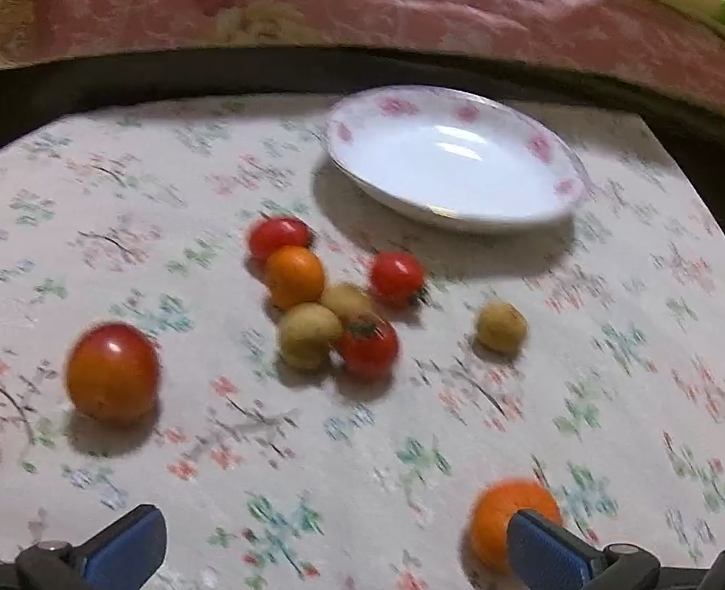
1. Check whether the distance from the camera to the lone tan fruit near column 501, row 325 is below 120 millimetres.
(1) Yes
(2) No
(2)
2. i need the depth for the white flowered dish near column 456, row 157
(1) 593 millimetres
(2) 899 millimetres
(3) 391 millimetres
(3)
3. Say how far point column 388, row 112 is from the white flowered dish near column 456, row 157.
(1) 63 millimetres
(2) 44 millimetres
(1)
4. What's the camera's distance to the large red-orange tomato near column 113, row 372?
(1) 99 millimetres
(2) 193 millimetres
(2)
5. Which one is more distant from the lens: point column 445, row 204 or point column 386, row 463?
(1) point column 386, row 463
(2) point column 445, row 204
(2)
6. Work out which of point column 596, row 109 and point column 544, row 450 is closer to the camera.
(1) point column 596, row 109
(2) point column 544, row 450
(2)
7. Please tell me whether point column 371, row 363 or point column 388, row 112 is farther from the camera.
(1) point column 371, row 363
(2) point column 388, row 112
(2)
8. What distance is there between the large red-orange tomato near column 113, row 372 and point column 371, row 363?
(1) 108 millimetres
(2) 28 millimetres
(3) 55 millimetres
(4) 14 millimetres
(1)
